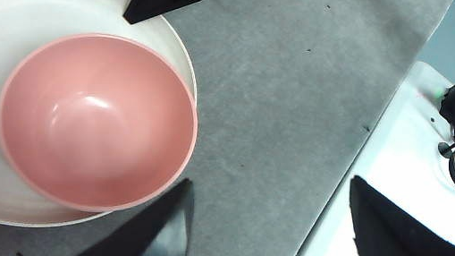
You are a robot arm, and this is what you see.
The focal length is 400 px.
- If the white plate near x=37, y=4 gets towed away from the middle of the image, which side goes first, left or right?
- Left
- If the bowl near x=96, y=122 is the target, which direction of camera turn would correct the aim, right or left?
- Left
